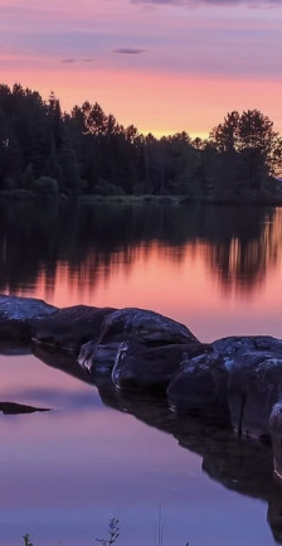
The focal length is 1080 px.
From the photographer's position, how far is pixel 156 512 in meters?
13.1

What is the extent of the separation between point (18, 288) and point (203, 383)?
775 inches

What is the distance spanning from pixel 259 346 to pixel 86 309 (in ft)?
25.5

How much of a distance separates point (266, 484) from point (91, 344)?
9.62 meters

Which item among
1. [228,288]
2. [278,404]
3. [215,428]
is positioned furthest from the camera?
[228,288]

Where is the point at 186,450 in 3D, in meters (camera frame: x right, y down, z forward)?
(0.68, 2.65, 16.24)

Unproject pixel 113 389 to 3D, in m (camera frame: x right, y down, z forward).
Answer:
(-0.52, 2.23, 20.79)

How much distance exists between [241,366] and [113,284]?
23599 mm

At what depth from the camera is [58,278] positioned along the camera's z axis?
135ft

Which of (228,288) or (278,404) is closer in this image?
(278,404)

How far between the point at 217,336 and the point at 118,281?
1228 cm

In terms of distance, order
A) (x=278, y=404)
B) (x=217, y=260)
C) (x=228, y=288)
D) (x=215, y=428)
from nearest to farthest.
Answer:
(x=278, y=404)
(x=215, y=428)
(x=228, y=288)
(x=217, y=260)

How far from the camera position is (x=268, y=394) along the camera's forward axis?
16.7m

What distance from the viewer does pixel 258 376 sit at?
1716cm

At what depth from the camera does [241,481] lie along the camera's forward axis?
577 inches

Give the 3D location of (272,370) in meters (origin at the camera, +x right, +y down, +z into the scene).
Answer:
(2.05, 1.52, 17.08)

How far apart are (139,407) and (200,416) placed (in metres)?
1.44

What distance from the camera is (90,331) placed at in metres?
24.7

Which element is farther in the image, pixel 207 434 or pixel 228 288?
pixel 228 288

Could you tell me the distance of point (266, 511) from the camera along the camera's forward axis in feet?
43.8

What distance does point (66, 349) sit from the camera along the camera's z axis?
24.9 meters

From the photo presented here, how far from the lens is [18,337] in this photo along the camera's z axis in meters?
26.4
